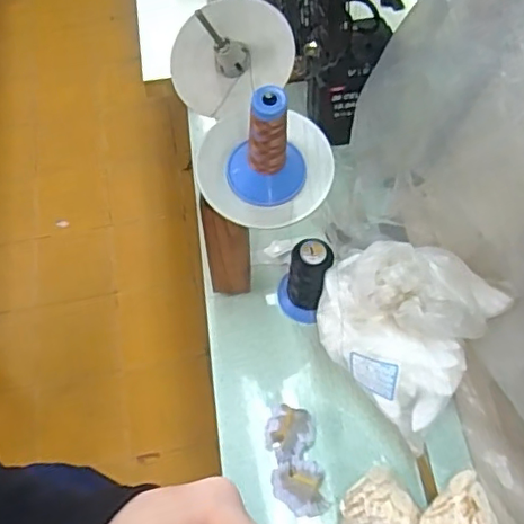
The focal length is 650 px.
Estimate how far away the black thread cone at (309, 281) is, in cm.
71.8
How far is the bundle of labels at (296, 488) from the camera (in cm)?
64.7
